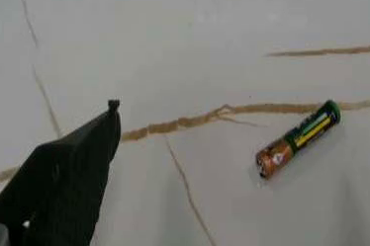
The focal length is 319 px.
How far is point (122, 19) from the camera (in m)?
0.188
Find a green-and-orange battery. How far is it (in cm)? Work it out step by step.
Location: (296, 139)
Endpoints: (259, 168), (338, 105)
Size in the image = √((338 - 259)² + (168 - 105)²) = 101 px
Actual size ≈ 4.4 cm
Distance from the camera = focal length × actual size / size in the image = 319 × 4.4 / 101 = 13.9 cm
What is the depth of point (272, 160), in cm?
13.7
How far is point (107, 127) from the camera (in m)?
0.106
